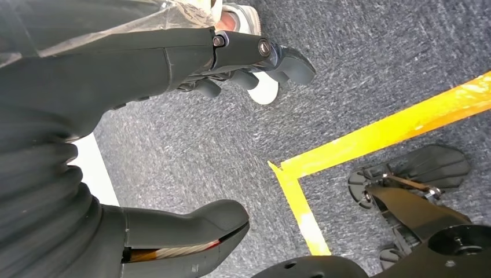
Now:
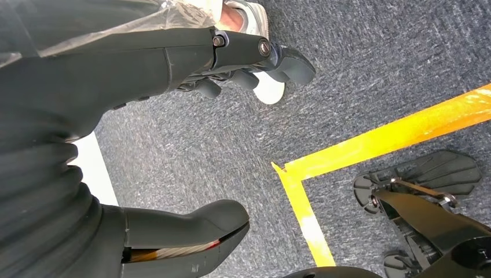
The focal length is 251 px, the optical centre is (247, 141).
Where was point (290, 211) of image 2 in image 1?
[288, 208]
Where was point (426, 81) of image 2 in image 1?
[414, 78]
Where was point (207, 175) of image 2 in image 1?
[206, 175]
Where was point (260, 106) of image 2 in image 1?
[255, 107]
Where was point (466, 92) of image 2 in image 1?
[453, 88]
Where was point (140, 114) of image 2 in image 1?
[139, 117]
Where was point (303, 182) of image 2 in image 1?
[299, 179]
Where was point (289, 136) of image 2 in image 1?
[284, 135]
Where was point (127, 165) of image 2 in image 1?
[128, 169]
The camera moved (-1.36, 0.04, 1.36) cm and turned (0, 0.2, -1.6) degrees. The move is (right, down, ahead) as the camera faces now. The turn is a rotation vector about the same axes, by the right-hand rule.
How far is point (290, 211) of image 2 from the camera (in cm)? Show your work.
Same point in image 1: (288, 208)
Lens distortion: small
With the camera's turn undone = (288, 208) rotated by (0, -0.2, 1.6) degrees = (285, 209)
Disparity in x = 285 - 290 = -5 px, too small to triangulate
Estimated depth: about 72.1 cm
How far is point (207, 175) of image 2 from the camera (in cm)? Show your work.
Same point in image 1: (206, 175)
Lens distortion: small
With the camera's turn undone = (206, 175) rotated by (0, -0.2, 1.6) degrees = (204, 174)
Disparity in x = 204 - 207 = -3 px, too small to triangulate
Estimated depth: about 89.1 cm
